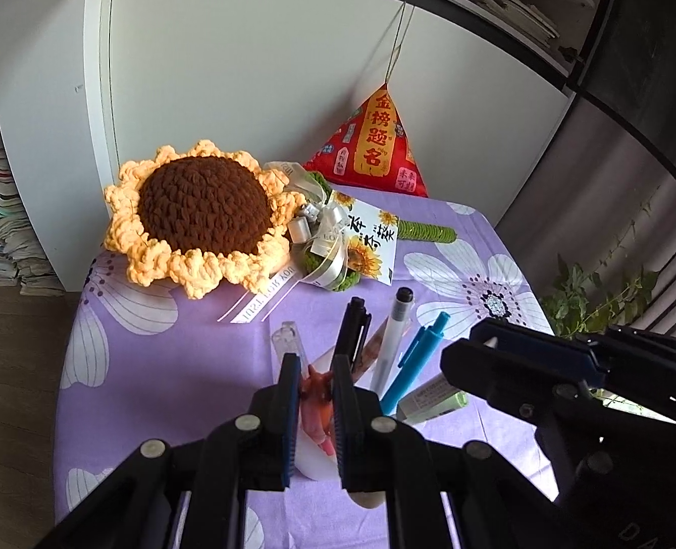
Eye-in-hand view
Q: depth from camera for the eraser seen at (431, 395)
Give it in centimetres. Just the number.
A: 13.5
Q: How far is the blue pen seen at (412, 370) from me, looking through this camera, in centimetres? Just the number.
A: 14.9
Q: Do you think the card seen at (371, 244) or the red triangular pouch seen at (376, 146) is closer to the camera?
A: card
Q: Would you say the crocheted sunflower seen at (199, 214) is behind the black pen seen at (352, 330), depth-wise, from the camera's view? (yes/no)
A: Yes.
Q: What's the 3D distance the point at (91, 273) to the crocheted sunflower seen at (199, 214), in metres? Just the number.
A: 0.142
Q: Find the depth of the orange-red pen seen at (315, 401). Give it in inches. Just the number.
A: 4.7
